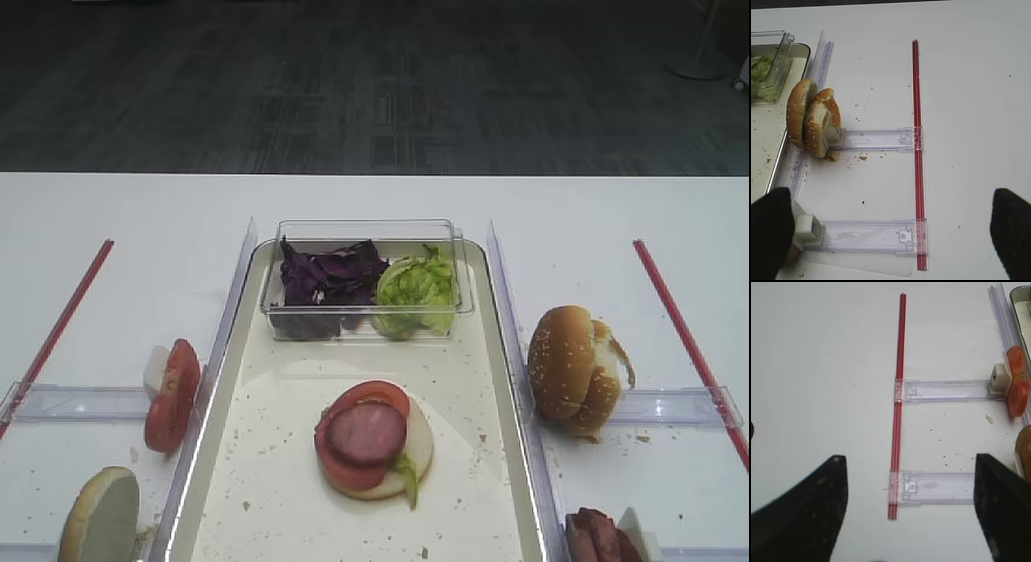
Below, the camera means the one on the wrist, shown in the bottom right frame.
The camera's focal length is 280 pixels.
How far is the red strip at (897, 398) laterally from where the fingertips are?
0.015 m to the left.
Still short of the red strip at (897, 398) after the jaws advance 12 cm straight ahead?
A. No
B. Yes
B.
